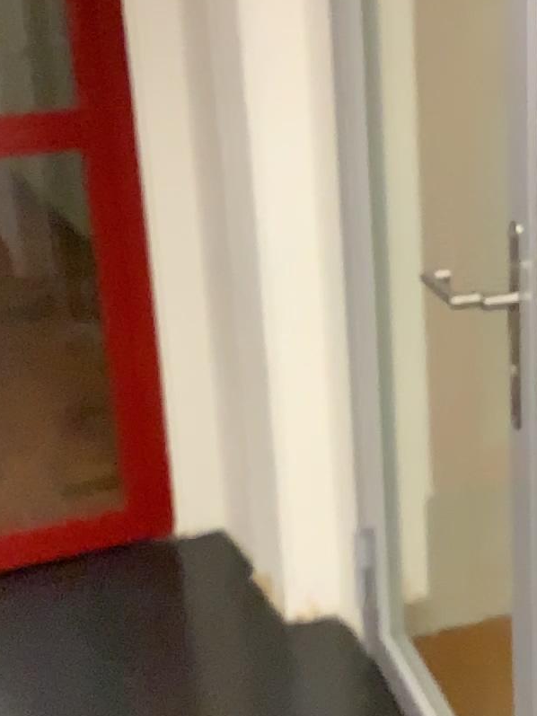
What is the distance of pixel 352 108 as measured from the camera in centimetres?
266

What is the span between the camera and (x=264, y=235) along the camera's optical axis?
2936 mm

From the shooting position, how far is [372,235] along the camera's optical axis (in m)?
2.83

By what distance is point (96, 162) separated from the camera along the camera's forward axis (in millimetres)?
3372

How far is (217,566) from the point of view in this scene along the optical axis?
3527 mm

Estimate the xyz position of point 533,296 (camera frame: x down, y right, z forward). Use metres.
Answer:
(-0.08, 0.35, 1.88)

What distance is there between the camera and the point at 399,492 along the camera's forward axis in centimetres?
304

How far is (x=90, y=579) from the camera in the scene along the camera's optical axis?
11.5ft

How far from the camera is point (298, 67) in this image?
2.73 m

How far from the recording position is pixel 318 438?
9.86 ft

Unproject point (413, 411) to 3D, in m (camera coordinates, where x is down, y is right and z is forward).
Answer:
(0.11, 0.30, 2.99)
